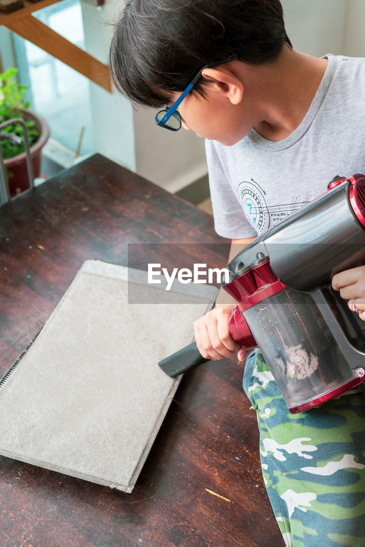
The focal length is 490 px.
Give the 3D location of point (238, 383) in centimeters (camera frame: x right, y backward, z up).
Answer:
(11, -100, -22)

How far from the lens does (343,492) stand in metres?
0.75

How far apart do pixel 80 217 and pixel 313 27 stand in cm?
141

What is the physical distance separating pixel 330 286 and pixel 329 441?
10.3 inches

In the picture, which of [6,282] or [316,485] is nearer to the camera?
[316,485]

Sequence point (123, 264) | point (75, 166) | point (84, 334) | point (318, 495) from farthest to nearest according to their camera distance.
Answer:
point (75, 166) → point (123, 264) → point (84, 334) → point (318, 495)

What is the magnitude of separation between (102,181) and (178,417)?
0.76m

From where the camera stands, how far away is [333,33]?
2164 millimetres

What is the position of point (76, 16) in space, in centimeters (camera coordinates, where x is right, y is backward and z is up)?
(-45, -210, 110)

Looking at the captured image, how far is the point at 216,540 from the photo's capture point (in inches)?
30.7

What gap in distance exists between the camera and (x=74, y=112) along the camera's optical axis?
246cm

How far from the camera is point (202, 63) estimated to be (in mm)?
636

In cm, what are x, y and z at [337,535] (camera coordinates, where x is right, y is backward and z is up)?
(23, -73, -39)

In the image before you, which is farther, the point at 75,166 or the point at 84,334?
the point at 75,166

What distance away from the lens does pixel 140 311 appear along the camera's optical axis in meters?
1.07

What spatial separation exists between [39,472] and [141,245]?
598 millimetres

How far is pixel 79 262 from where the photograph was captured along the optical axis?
1222 mm

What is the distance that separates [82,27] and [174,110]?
1504mm

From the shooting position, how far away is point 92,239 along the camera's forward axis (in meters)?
1.28

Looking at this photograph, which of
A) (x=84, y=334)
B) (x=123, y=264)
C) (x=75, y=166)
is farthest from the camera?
(x=75, y=166)

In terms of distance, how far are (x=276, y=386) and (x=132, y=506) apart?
0.32 meters

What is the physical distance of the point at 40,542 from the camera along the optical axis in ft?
2.54

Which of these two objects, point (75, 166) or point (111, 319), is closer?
point (111, 319)
